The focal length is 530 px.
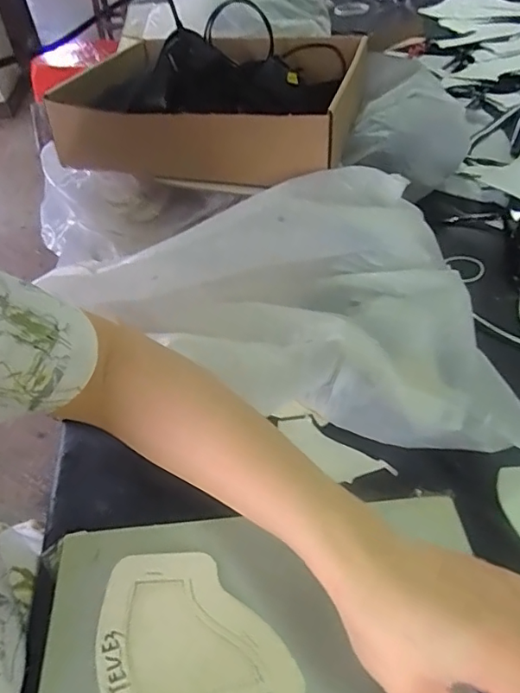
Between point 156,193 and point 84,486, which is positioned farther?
point 156,193

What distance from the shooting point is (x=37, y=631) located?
355 millimetres

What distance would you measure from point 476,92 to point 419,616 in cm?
96.1

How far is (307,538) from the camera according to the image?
0.868 feet

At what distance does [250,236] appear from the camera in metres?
0.485

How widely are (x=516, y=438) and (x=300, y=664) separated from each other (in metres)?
0.243

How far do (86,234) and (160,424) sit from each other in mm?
386

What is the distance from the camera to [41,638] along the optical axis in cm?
34.9

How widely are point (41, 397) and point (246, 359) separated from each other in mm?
175

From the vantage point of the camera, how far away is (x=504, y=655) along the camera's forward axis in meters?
0.225

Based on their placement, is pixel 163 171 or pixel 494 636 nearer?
pixel 494 636

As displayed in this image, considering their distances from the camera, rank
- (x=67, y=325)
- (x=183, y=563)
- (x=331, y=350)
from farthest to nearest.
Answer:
(x=331, y=350) > (x=183, y=563) > (x=67, y=325)

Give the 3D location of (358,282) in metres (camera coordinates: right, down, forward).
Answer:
(0.092, -0.061, 0.498)

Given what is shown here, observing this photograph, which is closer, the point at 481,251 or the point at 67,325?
the point at 67,325

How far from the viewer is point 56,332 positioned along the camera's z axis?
0.308 metres

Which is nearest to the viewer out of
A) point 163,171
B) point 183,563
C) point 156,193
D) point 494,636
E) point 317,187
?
point 494,636

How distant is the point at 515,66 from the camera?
94.7 cm

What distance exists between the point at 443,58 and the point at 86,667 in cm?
114.8

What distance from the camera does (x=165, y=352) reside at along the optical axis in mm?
343

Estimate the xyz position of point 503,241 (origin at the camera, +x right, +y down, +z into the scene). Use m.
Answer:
(0.294, -0.127, 0.639)

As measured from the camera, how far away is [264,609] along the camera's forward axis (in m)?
0.343

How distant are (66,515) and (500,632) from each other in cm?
32.1

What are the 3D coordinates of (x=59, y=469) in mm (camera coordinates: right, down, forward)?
(-170, 104, 447)
